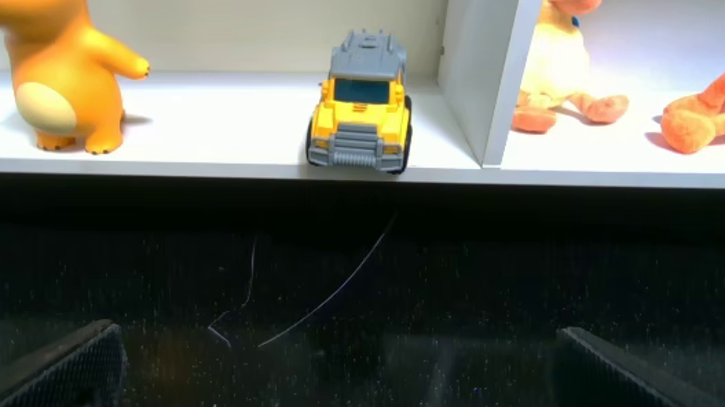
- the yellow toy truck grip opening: 53 mm
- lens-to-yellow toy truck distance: 252 mm
